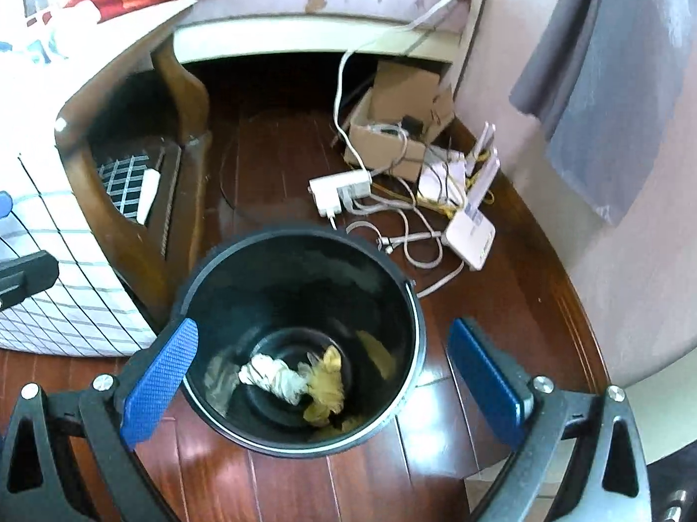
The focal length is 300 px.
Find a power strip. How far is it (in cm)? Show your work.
Pixel: (344, 189)
Edge pixels: (314, 200), (370, 186)
Span in the image = √((370 - 314)² + (200 - 186)²) = 58 px
Actual span ≈ 13.0 cm
Distance = focal length × actual span / span in the image = 300 × 13.0 / 58 = 67.2 cm
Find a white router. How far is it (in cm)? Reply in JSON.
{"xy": [470, 231], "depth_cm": 61.1}
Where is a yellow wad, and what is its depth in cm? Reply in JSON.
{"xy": [329, 387], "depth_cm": 40.2}
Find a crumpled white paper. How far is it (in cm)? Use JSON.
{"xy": [272, 377], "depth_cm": 41.2}
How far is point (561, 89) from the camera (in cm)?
33.8
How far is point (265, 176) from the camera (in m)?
0.741
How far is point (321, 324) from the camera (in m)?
0.474
